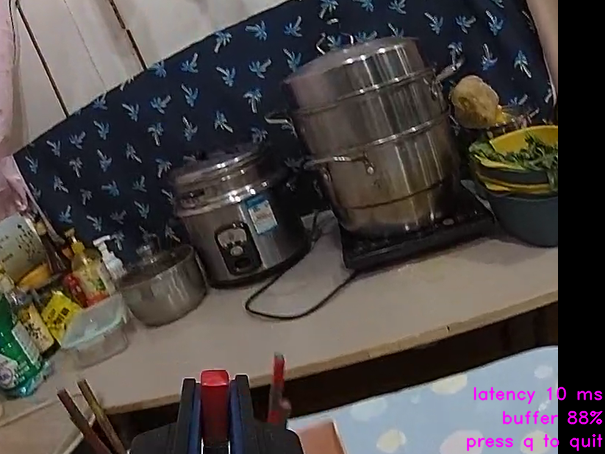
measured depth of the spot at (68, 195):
1225 mm
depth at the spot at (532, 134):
756 mm
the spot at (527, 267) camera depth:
620 mm
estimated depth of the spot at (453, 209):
785 mm
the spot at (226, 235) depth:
889 mm
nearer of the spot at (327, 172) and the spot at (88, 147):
The spot at (327, 172)
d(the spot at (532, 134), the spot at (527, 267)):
289 mm
